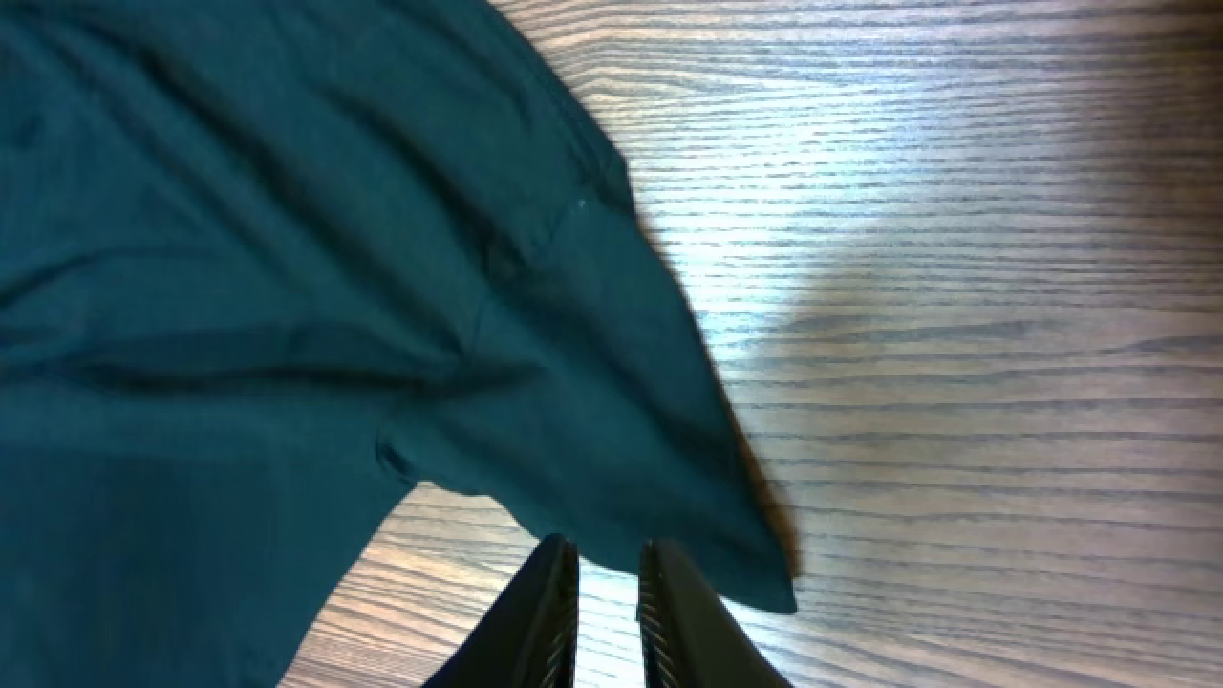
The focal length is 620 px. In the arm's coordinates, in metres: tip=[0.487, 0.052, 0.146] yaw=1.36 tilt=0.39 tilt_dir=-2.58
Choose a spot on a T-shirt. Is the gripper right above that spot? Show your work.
T-shirt: pixel (232, 287)
Spot straight below the gripper: (717, 375)
Offset right in the picture: about -0.229 m
Offset up in the picture: about 0.028 m
Picture right, in the arm's axes = (cos(yaw), sin(yaw)) = (cos(1.36), sin(1.36)) = (0.209, 0.978)
Picture up, in the arm's axes = (-sin(yaw), cos(yaw)) = (-0.978, 0.209)
Move = offset right * picture right + offset up * picture up = -0.229 * (0.209, 0.978) + 0.028 * (-0.978, 0.209) = (-0.075, -0.218) m
Goal = tip + move = (0.487, 0.052) + (-0.075, -0.218) = (0.412, -0.166) m
Length of the move = sqrt((-0.075)^2 + (-0.218)^2) = 0.231 m
Lined up (within 0.02 m)? 0.231 >= 0.02, so no
